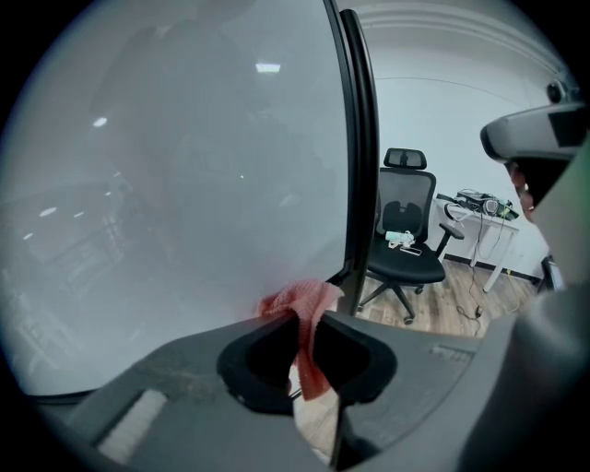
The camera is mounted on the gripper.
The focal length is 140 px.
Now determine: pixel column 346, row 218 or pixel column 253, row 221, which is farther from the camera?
pixel column 346, row 218
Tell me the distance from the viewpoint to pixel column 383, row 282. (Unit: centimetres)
102.9
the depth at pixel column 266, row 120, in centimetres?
6.9
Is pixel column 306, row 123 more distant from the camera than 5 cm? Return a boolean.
true
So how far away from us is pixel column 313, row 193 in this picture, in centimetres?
10.7
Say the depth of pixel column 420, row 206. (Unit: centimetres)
88.6
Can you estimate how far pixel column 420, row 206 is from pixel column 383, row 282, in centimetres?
69.3
